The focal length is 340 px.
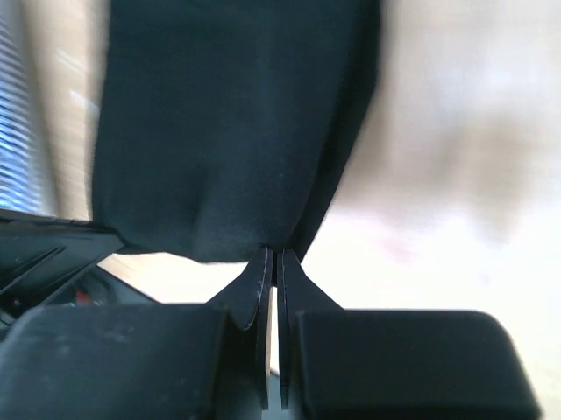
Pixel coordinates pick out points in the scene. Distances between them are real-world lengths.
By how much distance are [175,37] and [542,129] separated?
0.772 feet

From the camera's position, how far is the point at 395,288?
0.718 ft

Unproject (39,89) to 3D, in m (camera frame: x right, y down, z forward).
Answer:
(-0.304, -0.150, 0.424)

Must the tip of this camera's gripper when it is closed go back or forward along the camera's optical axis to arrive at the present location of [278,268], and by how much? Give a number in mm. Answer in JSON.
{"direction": "back", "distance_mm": 37}

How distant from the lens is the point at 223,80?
239 mm

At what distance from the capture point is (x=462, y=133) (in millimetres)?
171

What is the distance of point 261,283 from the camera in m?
0.10

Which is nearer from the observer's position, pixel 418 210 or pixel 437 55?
pixel 437 55

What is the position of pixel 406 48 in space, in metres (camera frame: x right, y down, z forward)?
(0.064, -0.083, 0.174)

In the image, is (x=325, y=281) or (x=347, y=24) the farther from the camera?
(x=325, y=281)

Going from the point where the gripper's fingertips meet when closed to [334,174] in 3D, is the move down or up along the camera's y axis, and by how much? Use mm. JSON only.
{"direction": "up", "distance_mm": 41}

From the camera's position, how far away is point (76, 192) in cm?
44.7

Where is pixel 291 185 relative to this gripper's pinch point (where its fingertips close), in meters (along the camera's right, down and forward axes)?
(0.009, -0.034, 0.081)

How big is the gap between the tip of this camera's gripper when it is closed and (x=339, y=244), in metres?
0.10

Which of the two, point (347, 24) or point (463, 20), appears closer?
point (463, 20)

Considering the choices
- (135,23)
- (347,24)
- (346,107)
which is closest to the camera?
(347,24)

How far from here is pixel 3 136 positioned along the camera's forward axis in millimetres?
399

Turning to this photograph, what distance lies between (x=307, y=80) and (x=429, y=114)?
0.07 metres

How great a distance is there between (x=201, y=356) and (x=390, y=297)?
0.693 feet

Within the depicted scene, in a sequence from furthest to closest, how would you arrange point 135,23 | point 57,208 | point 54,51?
point 57,208 → point 54,51 → point 135,23

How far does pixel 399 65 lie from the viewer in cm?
17.9

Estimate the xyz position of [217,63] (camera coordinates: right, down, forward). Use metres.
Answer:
(-0.044, -0.102, 0.237)

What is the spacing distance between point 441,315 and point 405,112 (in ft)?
0.56

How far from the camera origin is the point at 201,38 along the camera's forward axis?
0.24 meters

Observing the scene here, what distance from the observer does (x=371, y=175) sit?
0.21 metres

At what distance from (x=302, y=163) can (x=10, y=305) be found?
8.17 inches
